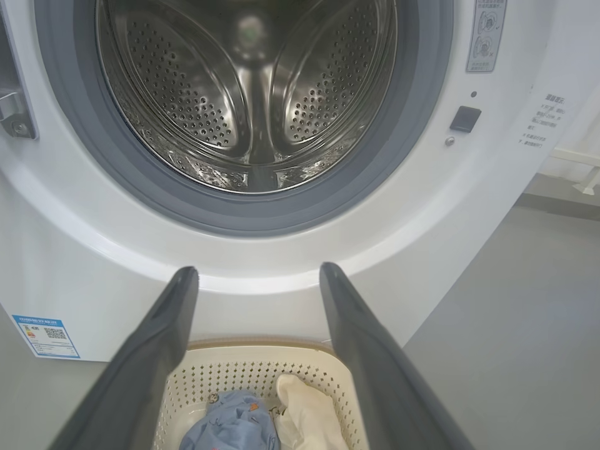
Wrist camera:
**What's the depth to the surface at column 52, row 305? Use millimetres.**
361 millimeters

**What's the depth to the surface at column 82, row 85? Use millimetres.**
223 millimeters

**What's the depth to the surface at column 60, row 336? Use millimetres.**
402 millimeters

**What's the depth to the surface at column 277, row 326? Use millimetres.**
443 millimeters

